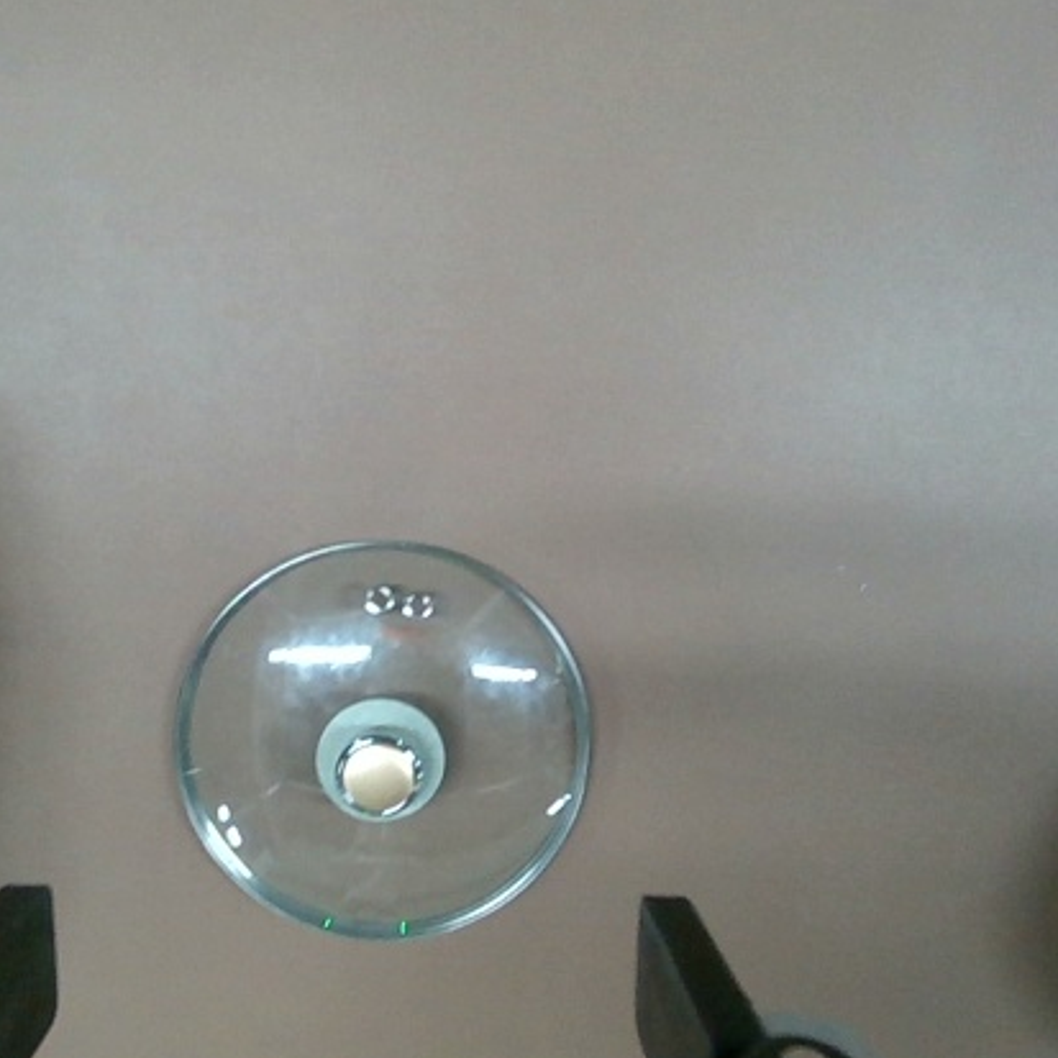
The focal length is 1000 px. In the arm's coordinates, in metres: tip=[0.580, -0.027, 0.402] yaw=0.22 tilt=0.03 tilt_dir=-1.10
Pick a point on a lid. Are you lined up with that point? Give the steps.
Lid: pixel (382, 741)
Where the gripper would land: (388, 602)
Offset right in the image ≈ -0.004 m
Offset up in the image ≈ -0.068 m
Image right, in the arm's axes = (cos(yaw), sin(yaw)) = (cos(0.22), sin(0.22)) = (0.976, 0.218)
Image up, in the arm's axes = (-sin(yaw), cos(yaw)) = (-0.218, 0.976)
Move = offset right × image right + offset up × image up = -0.004 × (0.976, 0.218) + (-0.068) × (-0.218, 0.976) = (0.011, -0.067) m
Target = tip + move = (0.580, -0.027) + (0.011, -0.067) = (0.591, -0.094) m
Length of the move = √(0.011² + (-0.067)²) = 0.068 m
Lined up (within 0.02 m)? 0.068 ≥ 0.02, so no
